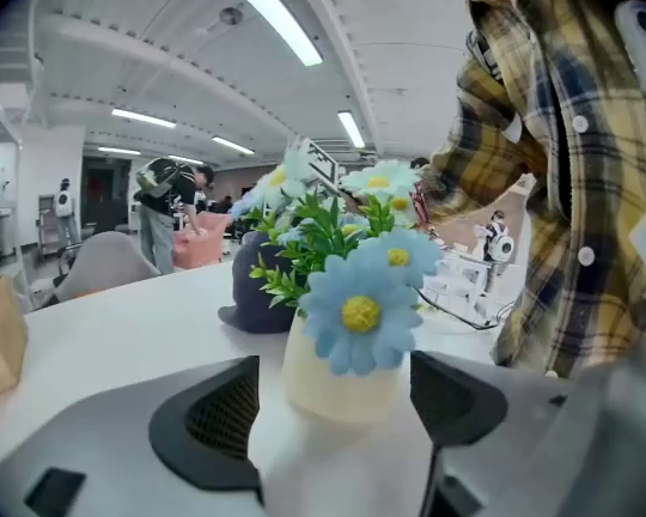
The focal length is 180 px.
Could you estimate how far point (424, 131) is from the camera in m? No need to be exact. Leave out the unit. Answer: 2.7
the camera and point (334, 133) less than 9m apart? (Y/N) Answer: Y.
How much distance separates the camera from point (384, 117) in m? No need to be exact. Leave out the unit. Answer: 2.7
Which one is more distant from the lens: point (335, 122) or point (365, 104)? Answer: point (335, 122)
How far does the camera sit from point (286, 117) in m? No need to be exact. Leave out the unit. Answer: 3.1
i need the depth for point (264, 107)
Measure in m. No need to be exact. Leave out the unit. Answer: 2.8
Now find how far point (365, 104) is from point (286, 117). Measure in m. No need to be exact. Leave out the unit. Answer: 1.7
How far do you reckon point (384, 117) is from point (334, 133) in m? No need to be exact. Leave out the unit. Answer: 1.3
